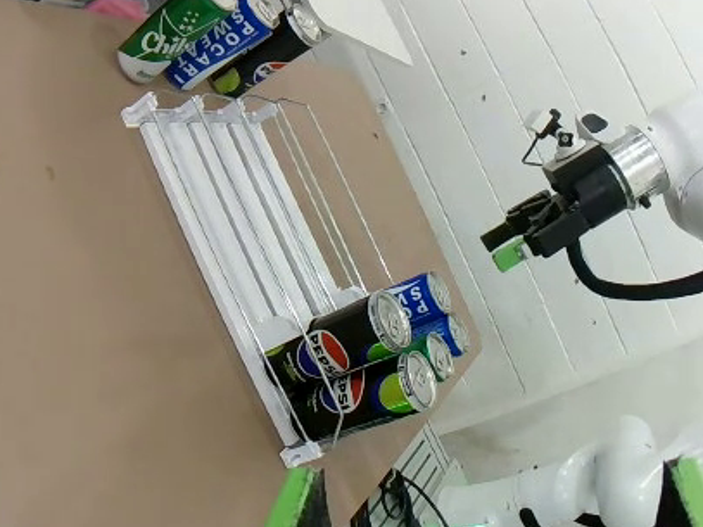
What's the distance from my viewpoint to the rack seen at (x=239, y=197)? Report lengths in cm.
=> Approximately 67.5 centimeters.
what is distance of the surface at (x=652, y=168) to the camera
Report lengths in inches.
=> Approximately 24.6 inches.
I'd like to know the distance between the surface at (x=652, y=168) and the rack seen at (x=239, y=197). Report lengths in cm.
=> Approximately 45.3 centimeters.
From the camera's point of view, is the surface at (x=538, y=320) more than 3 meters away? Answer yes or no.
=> No.
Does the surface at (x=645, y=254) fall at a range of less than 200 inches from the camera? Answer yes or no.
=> Yes.
